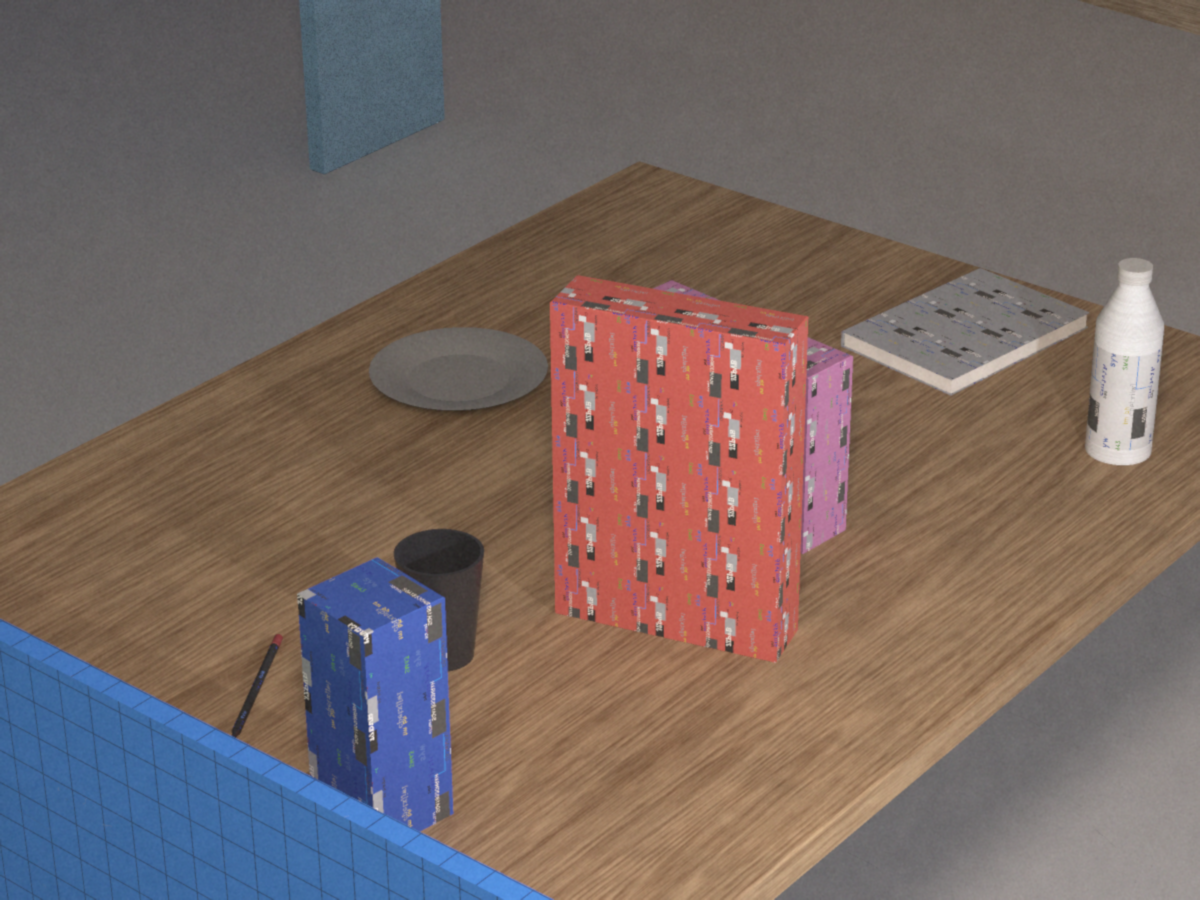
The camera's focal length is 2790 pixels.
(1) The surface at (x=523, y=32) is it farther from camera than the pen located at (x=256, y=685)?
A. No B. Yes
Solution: B
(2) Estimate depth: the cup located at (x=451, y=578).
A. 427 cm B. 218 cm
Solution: B
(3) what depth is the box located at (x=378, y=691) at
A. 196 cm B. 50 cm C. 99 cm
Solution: A
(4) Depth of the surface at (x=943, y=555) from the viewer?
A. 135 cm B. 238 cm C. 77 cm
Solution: B
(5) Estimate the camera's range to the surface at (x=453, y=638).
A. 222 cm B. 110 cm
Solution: A
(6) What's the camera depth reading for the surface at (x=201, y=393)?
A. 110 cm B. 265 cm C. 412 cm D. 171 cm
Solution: B
